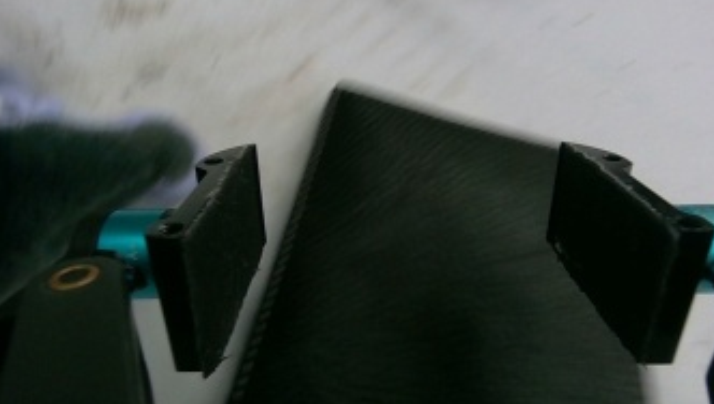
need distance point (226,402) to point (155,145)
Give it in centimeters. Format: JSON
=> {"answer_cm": 6.4}
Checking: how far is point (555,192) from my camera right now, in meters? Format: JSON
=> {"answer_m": 0.111}
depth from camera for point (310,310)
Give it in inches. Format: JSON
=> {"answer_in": 4.9}
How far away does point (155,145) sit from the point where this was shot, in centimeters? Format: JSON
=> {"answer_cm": 11.2}
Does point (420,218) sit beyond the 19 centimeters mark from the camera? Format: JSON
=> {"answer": false}
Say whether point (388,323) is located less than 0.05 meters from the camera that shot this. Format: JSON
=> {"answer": false}
